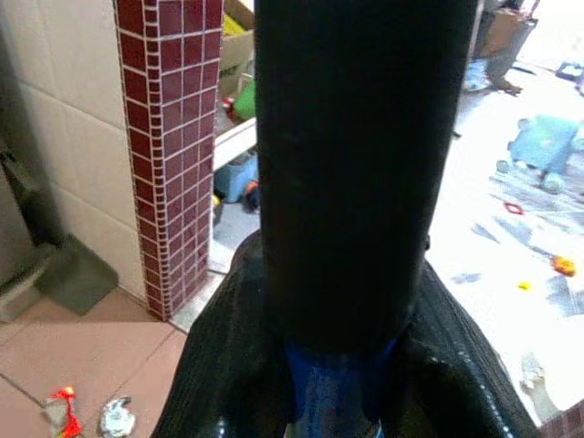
The camera sees the spot at column 568, row 380 at a depth of 34.7 in.
The nearer to the camera, of the spot at column 178, row 371 and the spot at column 31, row 389, is the spot at column 178, row 371.
The spot at column 389, row 372 and the spot at column 29, row 325 differ in depth, and the closer of them is the spot at column 389, row 372.
